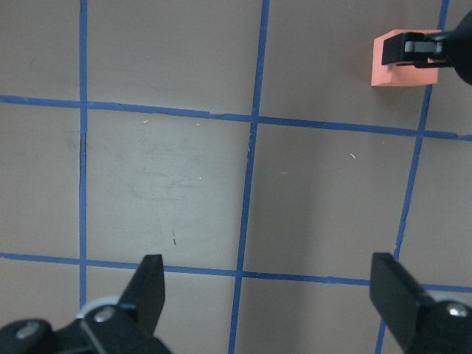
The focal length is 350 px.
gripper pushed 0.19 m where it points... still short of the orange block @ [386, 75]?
Yes
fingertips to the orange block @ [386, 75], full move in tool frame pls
Right: 0.163 m, up: 0.105 m and forward: 0.307 m
